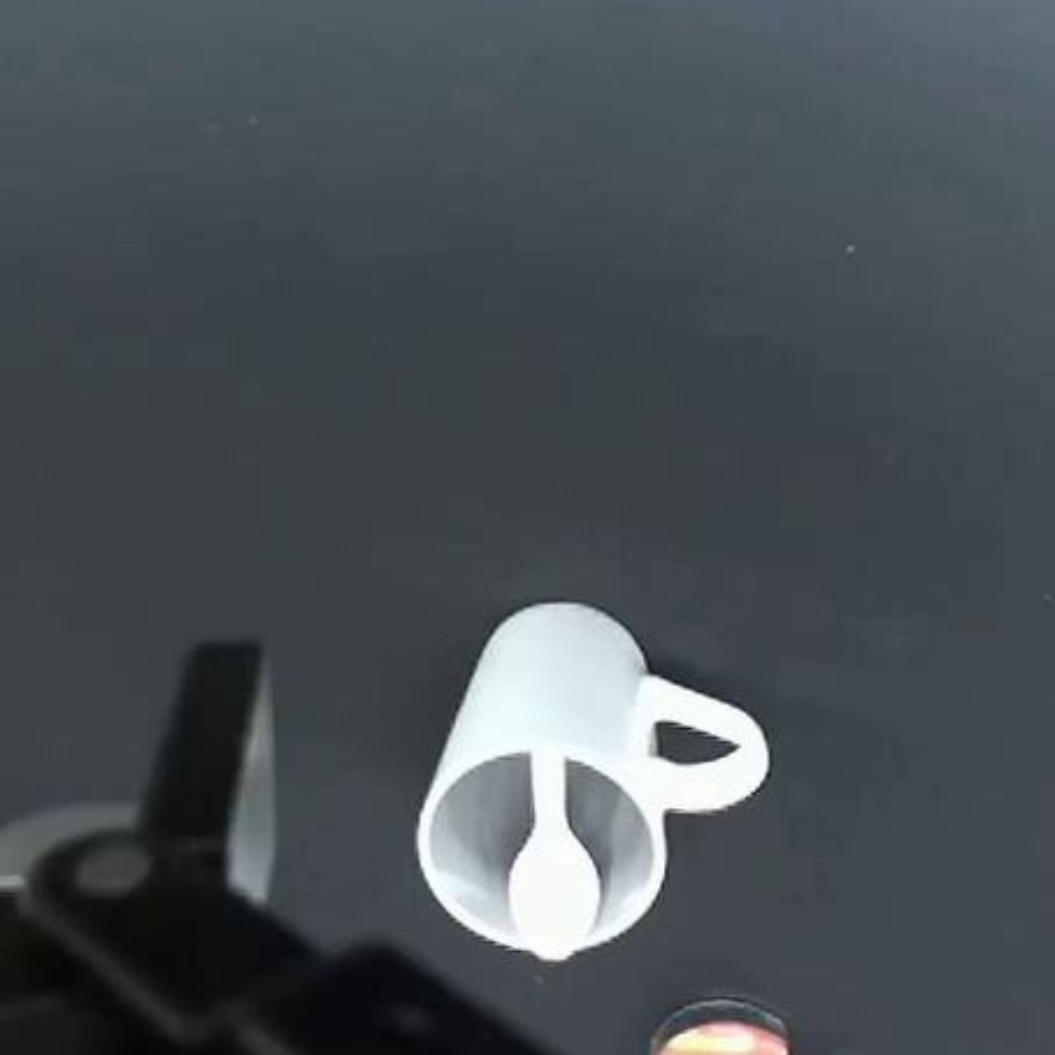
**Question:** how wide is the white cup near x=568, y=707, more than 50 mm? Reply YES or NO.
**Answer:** YES

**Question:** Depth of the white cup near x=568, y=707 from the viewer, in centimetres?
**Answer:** 60.3 cm

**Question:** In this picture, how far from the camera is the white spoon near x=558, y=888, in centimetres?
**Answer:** 61.1 cm

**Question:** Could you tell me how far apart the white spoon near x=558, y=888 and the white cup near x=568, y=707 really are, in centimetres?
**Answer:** 6.6 cm

